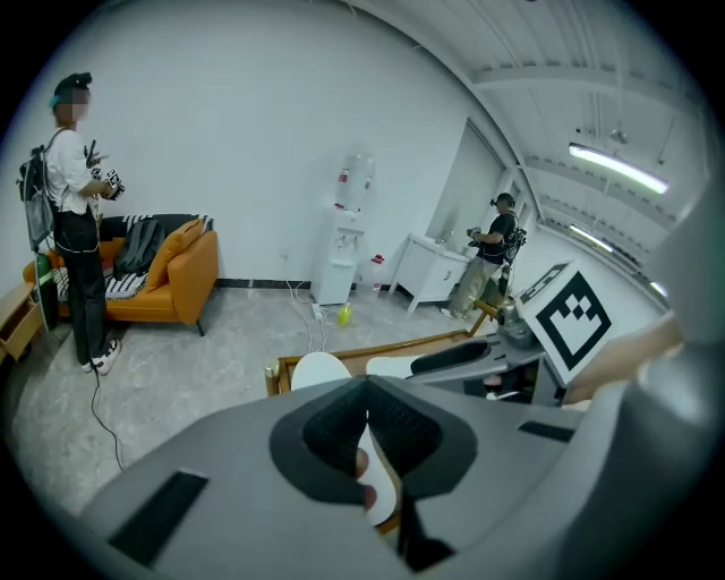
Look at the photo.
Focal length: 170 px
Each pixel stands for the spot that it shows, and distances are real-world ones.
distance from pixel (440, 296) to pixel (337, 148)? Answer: They're about 1.93 m apart.
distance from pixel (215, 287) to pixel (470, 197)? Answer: They're about 3.37 m apart.
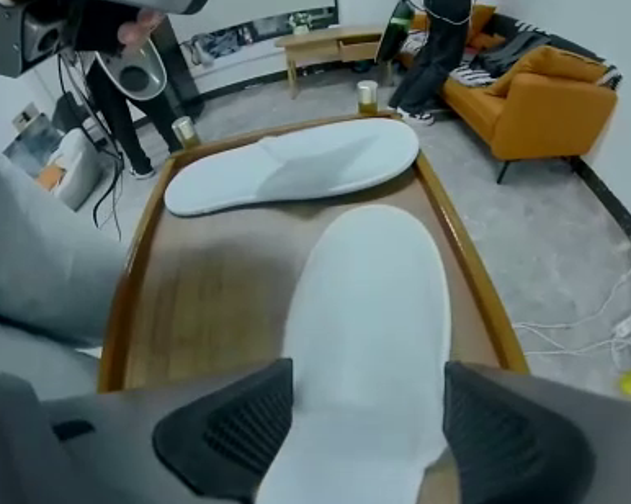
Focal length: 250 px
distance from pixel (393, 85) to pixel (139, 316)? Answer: They're about 2.30 m apart.
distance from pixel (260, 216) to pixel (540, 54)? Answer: They're about 1.14 m apart.
